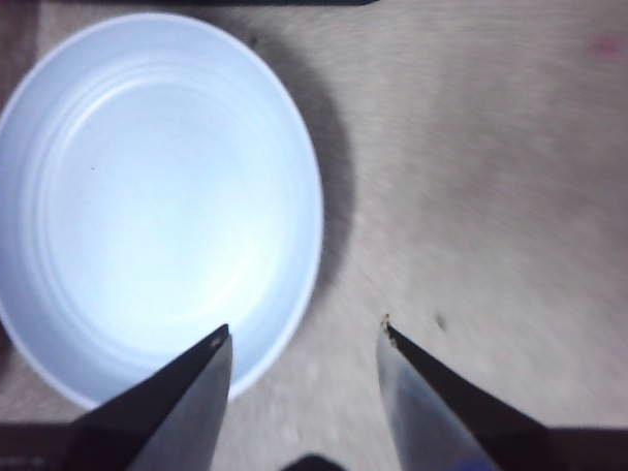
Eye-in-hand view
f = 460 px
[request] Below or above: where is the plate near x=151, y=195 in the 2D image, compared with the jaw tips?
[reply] Above.
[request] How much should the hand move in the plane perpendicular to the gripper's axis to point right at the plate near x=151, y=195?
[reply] Left: 8.7 cm, then up: 0.4 cm.
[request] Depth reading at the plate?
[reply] 26.2 cm.
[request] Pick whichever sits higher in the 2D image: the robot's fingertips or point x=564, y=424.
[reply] The robot's fingertips.
